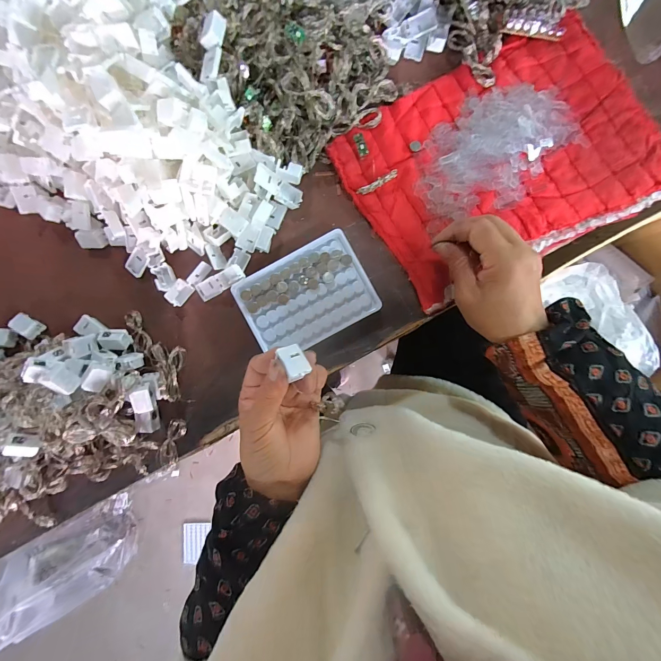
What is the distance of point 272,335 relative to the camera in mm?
327

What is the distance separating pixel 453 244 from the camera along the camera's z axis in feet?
0.925

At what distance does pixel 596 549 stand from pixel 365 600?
119 millimetres

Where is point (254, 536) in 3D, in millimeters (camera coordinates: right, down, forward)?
(-60, 162, 246)

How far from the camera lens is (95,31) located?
256 millimetres

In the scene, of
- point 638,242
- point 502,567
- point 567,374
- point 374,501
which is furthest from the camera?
point 638,242

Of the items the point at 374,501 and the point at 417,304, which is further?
the point at 417,304

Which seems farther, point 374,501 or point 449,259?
point 449,259

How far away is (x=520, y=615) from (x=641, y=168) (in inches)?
16.81

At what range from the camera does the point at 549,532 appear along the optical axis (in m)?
0.169

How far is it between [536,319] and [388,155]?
0.223 m

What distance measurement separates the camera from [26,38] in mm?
272

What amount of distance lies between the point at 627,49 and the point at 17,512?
2.685 ft

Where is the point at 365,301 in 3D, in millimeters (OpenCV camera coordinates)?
(37, -31, 327)

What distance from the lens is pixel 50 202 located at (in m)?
0.333

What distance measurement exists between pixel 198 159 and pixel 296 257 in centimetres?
12.4

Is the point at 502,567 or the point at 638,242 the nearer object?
the point at 502,567

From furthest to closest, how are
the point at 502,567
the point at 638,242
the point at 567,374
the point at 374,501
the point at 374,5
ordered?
the point at 638,242 > the point at 374,5 > the point at 567,374 > the point at 374,501 > the point at 502,567

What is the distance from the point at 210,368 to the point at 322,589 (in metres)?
0.228

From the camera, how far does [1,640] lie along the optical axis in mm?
720

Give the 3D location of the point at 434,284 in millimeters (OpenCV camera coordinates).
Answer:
(109, -48, 328)

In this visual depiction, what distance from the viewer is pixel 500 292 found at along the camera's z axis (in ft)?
0.832

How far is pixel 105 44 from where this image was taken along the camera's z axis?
0.261 m
